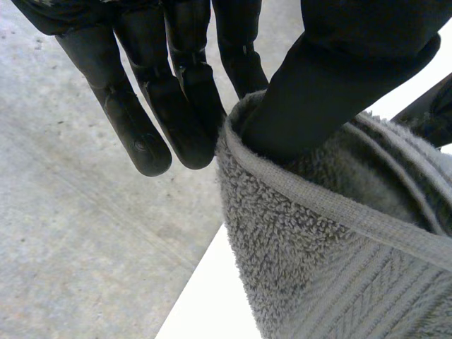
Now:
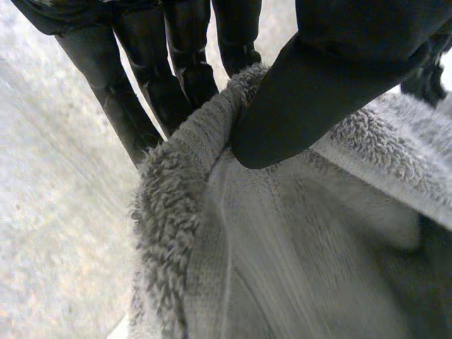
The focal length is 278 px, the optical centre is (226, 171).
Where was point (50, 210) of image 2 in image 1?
[57, 237]
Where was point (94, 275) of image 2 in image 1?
[116, 297]
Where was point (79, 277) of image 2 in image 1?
[100, 303]
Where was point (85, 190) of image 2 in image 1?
[91, 210]
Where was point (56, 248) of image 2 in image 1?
[71, 277]
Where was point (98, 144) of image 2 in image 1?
[96, 159]
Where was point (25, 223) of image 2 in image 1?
[32, 256]
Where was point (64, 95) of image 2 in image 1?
[51, 112]
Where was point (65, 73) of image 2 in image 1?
[48, 88]
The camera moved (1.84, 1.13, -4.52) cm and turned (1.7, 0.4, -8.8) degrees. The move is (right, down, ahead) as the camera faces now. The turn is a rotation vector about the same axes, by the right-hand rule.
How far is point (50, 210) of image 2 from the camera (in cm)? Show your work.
In image 1: (57, 237)
Lens distortion: small
Without the rotation = (57, 237) rotated by (-1.7, -0.4, 8.8) degrees = (44, 219)
Parallax in y = 219 - 210 = 9 px, too small to triangulate
Estimated depth ≈ 56.5 cm
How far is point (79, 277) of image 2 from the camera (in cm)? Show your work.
In image 1: (100, 303)
Lens distortion: small
Without the rotation = (100, 303) rotated by (-1.7, -0.4, 8.8) degrees = (76, 292)
Parallax in y = 292 - 277 = 15 px
Pixels from centre = 292 - 171 = 121 px
Depth = (focal length * move down - pixels from centre * move ahead) / parallax = (278 * 1.13 - 121 * (-4.52)) / 15 = (314.14 - (-546.92)) / 15 = 861.06 / 15 = 57.4 cm
